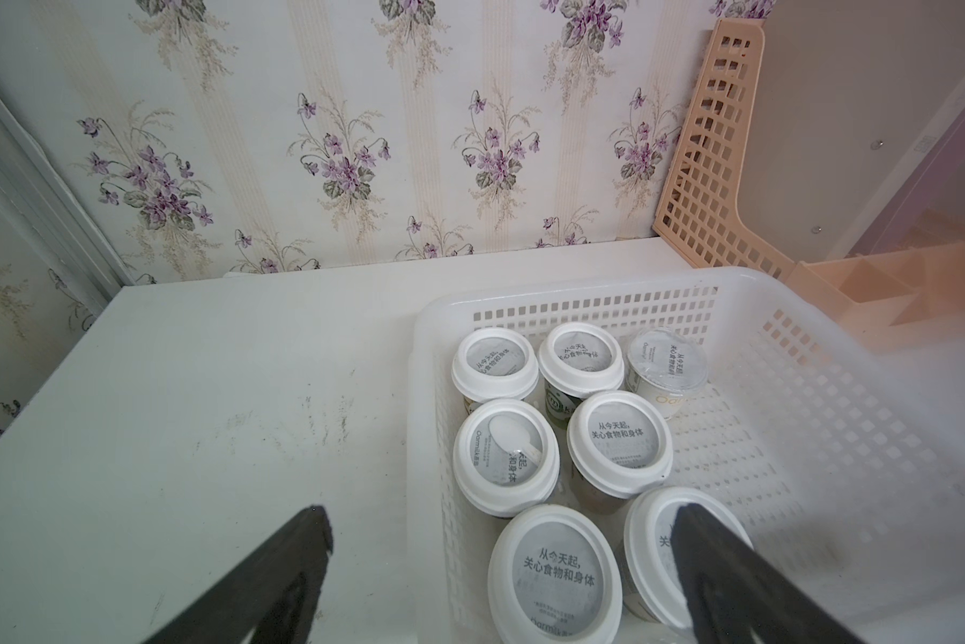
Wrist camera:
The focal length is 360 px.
How far in front of the tool tip does the foil-topped cup at (667,365) sit along the tool axis, ignoring sideways offset, in mm?

206

Give the straight-line distance between the white perforated basket at (608,290) and the tool tip. (Unit: mm)

276

If the gripper were to line up with the foil-topped cup at (667,365), would it shift left or right?

right

